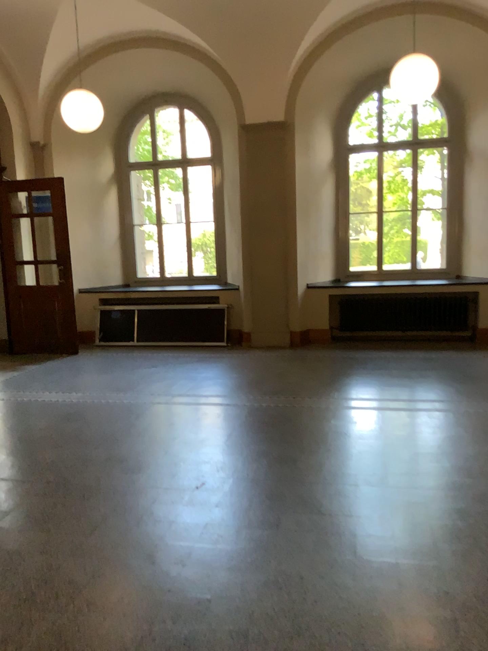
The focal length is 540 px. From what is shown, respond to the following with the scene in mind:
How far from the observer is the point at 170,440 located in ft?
14.1

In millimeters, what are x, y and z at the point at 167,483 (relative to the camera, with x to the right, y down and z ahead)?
(-489, 1070, 3500)

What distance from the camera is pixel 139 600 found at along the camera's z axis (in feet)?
7.62

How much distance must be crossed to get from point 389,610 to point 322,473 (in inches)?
53.8

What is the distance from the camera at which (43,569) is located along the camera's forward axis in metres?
2.58

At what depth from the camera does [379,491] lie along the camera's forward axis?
129 inches

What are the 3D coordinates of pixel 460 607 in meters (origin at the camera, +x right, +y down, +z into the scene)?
(0.89, 1.19, 2.21)

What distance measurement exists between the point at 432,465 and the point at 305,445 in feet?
3.02

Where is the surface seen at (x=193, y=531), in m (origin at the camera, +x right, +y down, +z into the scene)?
(-0.27, 1.14, 2.88)

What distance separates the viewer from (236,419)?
4730 mm

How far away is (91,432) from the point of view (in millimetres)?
4508

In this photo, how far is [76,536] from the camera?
2.87 metres

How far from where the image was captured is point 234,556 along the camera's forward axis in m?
2.63

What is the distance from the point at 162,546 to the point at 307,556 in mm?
736

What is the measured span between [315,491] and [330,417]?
4.69ft

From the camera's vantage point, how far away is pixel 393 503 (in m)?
3.11
